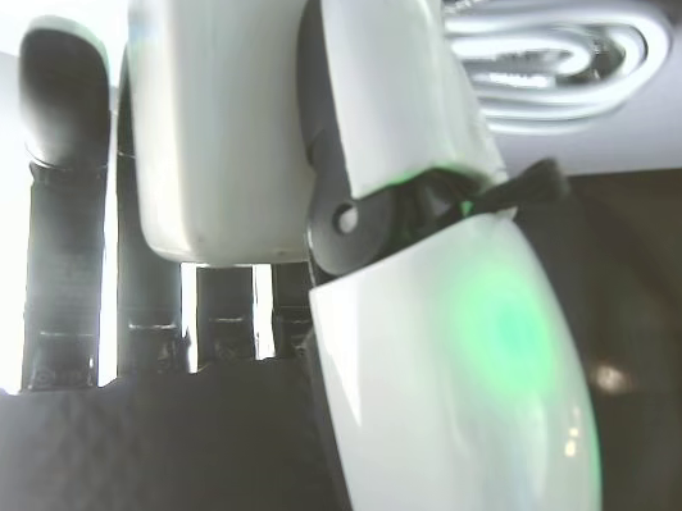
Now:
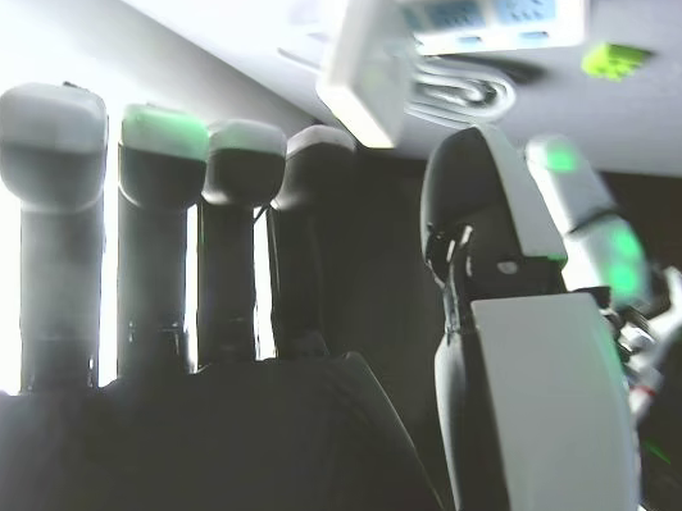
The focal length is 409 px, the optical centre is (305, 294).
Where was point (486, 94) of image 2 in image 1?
[596, 56]
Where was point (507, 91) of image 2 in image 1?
[647, 43]
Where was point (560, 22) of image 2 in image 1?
out of view
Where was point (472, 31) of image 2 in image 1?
out of view
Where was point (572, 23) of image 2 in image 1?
out of view
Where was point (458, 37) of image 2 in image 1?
out of view
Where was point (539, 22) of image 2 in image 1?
out of view
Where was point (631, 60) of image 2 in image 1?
out of view
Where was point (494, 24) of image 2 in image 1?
out of view
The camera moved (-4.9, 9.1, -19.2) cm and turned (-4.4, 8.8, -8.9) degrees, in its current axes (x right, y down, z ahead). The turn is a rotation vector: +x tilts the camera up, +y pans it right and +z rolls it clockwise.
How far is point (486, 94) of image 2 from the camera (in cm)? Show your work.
In image 1: (596, 56)
Lens distortion: too large to triangulate
Depth ~ 38.7 cm
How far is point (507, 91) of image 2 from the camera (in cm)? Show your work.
In image 1: (647, 43)
Lens distortion: too large to triangulate
Depth ~ 37.3 cm
